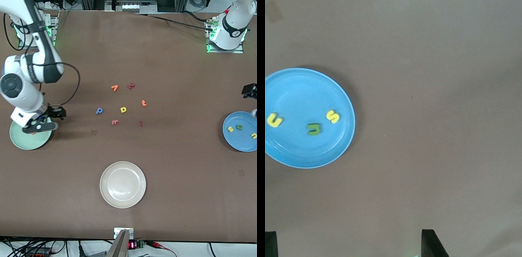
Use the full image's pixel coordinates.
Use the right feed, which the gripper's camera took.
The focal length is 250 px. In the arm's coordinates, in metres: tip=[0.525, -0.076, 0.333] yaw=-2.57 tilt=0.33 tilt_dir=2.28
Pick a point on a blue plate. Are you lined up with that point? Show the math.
Blue plate: at (301, 90)
Going straight down, the gripper lands at: (352, 107)
Offset right in the picture ≈ -0.092 m
Offset up in the picture ≈ 0.032 m
Picture right, in the arm's axes = (cos(yaw), sin(yaw)) = (cos(-2.57), sin(-2.57)) = (-0.841, -0.541)
Picture up, in the arm's axes = (-sin(yaw), cos(yaw)) = (0.541, -0.841)
Move = offset right × picture right + offset up × picture up = -0.092 × (-0.841, -0.541) + 0.032 × (0.541, -0.841) = (0.095, 0.023) m
New position = tip + move = (0.525, -0.076) + (0.095, 0.023) = (0.620, -0.053) m
Distance to move = √(0.095² + 0.023²) = 0.098 m
Lined up (within 0.02 m)? 0.098 ≥ 0.02, so no
